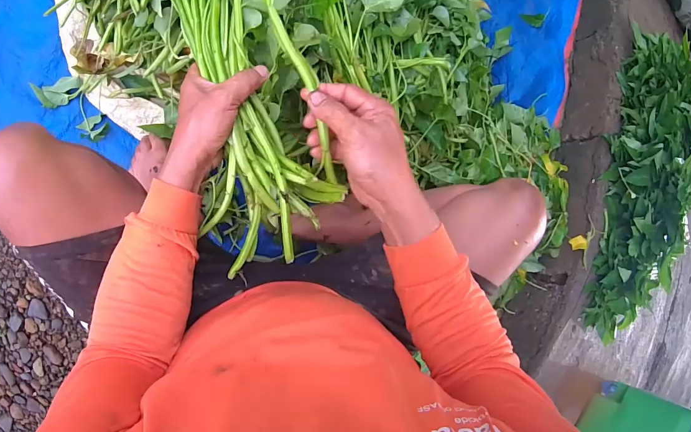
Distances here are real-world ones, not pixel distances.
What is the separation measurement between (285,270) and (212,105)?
251 mm

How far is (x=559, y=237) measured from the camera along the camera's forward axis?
2.711 ft

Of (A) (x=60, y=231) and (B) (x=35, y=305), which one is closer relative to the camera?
(A) (x=60, y=231)

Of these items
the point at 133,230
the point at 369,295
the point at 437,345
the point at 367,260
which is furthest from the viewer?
the point at 367,260

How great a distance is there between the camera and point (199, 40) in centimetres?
37.8

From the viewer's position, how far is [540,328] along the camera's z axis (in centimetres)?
83.1

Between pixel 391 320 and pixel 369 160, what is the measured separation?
0.247 meters

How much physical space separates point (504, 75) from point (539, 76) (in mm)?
163

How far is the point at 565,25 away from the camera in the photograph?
1.055 metres

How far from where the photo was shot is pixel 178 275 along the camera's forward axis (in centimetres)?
36.8

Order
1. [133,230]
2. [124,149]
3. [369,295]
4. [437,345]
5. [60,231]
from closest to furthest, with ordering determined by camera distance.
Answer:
[60,231] < [133,230] < [437,345] < [369,295] < [124,149]

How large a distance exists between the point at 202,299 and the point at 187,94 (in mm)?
238

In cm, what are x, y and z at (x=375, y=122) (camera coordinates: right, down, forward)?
(3.1, -9.2, 37.3)

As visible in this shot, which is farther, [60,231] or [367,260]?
[367,260]

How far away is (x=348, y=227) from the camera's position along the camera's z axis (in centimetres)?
72.4

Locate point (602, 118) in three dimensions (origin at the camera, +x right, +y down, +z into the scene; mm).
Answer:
(744, -243, 886)

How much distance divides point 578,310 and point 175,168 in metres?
0.922

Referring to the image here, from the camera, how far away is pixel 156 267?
345 millimetres

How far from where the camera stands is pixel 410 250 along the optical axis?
0.393 meters

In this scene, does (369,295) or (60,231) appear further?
(369,295)

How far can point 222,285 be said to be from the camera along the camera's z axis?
44.5 cm

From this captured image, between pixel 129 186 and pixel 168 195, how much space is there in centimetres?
9.6

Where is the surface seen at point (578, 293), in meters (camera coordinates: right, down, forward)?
(0.567, 0.199, 0.789)
